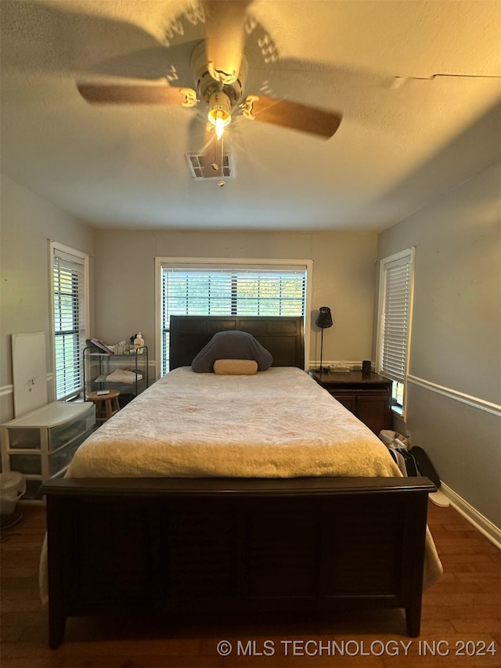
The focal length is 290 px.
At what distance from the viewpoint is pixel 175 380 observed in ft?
9.23

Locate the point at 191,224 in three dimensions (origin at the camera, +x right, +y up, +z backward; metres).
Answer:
(-0.72, 1.33, -3.57)

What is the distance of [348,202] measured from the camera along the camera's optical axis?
9.32 ft

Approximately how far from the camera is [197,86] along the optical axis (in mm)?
1289

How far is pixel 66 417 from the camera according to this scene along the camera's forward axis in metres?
2.47

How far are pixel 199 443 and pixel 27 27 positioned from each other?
184cm

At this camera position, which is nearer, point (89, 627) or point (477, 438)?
point (89, 627)

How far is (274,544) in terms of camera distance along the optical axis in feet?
4.41

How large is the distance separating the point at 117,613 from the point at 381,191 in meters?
3.31

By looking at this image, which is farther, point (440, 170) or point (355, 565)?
point (440, 170)

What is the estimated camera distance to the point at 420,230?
2939mm

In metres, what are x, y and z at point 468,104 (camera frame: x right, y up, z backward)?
(1.12, 1.18, -1.51)

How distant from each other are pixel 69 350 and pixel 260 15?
338cm

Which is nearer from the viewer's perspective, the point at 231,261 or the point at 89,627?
the point at 89,627

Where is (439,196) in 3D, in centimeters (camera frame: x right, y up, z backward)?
(169, 123, -263)

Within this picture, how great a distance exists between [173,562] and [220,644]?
43cm

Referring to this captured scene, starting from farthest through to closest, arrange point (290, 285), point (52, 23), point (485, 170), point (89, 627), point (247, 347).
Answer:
1. point (290, 285)
2. point (247, 347)
3. point (485, 170)
4. point (89, 627)
5. point (52, 23)

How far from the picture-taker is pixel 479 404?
2.16 meters

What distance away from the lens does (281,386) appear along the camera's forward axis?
8.64ft

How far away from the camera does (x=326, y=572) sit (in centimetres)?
135

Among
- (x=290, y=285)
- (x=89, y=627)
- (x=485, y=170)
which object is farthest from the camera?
(x=290, y=285)

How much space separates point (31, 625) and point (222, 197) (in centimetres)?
311

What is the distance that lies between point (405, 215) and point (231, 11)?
2.79 meters
